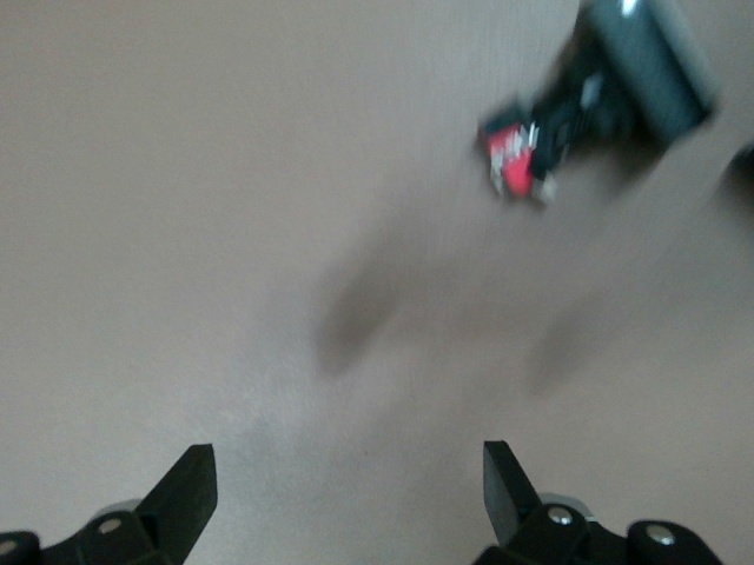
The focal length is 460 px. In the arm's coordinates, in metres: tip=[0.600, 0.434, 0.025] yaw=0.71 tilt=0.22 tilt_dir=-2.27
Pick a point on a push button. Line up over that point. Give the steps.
Push button: pixel (589, 112)
Spot straight below the gripper: (367, 416)
Error right in the picture ≈ 0.077 m
Error up in the picture ≈ 0.114 m
Picture right, in the arm's axes = (cos(yaw), sin(yaw)) = (cos(0.71), sin(0.71)) = (0.758, 0.652)
Picture up, in the arm's axes = (-sin(yaw), cos(yaw)) = (-0.652, 0.758)
Move = error right · picture right + error up · picture up = 0.077 · (0.758, 0.652) + 0.114 · (-0.652, 0.758) = (-0.016, 0.137) m
Target = tip + move = (0.600, 0.434) + (-0.016, 0.137) = (0.584, 0.571) m
Length of the move = √((-0.016)² + 0.137²) = 0.138 m
Lined up to begin with (within 0.02 m)? 0.138 ≥ 0.02, so no
